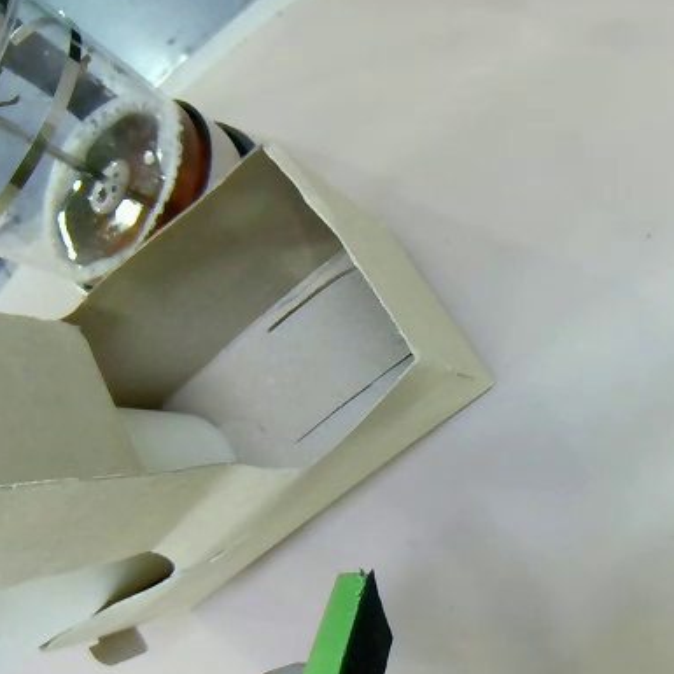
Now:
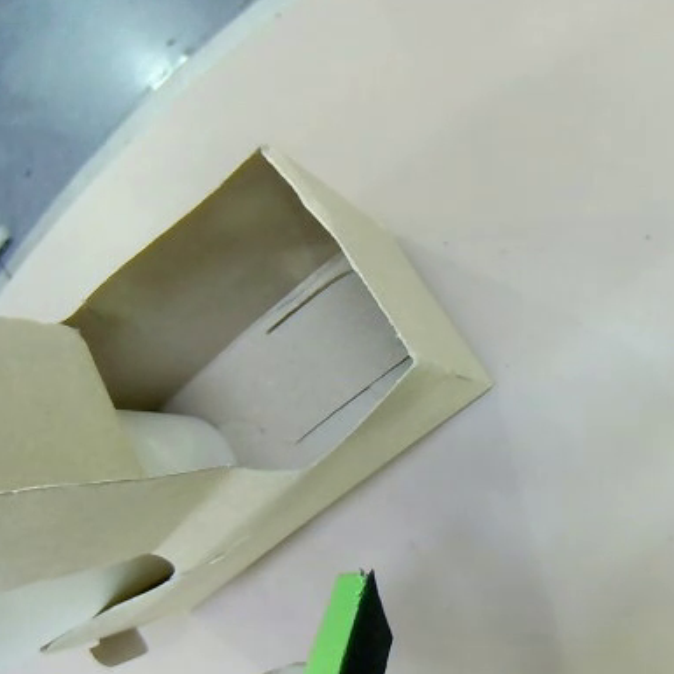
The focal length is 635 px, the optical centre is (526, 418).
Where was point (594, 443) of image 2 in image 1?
[595, 442]
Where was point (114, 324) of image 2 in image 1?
[115, 322]
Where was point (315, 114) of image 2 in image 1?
[316, 112]
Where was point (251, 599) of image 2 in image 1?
[251, 598]
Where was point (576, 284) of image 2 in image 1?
[578, 283]
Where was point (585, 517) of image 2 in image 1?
[586, 516]
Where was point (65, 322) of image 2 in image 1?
[66, 320]
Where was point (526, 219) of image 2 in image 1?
[527, 218]
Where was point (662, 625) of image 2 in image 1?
[663, 625]
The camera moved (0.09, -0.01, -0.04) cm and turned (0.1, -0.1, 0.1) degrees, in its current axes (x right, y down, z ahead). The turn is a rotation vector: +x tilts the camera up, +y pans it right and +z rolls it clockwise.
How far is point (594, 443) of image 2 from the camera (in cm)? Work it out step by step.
Same point in image 1: (595, 442)
Lens distortion: small
Without the rotation = (595, 442) rotated by (-0.1, 0.1, -0.1) degrees = (596, 443)
Disparity in x = 596 − 594 = 2 px, too small to triangulate
Depth ≈ 23.6 cm
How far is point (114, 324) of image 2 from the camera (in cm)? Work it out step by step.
Same point in image 1: (115, 322)
Lens distortion: too large to triangulate
Depth ≈ 18.7 cm
